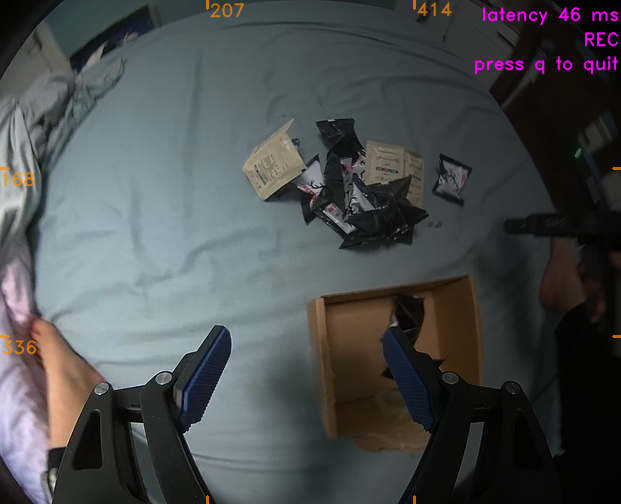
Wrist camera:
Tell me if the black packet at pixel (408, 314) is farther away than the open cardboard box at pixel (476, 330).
yes
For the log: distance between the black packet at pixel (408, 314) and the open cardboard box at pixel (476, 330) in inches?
3.2 inches
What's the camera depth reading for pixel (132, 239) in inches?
9.9 inches
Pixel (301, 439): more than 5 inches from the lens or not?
yes
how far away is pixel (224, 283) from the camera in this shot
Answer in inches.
10.0 inches
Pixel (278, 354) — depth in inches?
9.7 inches
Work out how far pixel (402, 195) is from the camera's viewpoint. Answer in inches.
9.9 inches
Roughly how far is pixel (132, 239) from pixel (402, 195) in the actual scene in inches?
13.4 inches
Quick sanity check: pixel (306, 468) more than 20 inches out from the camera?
no
